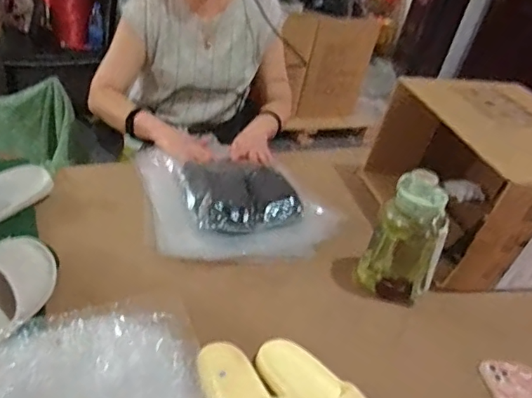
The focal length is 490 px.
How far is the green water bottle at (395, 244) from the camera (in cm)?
81.7
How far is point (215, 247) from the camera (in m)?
0.958
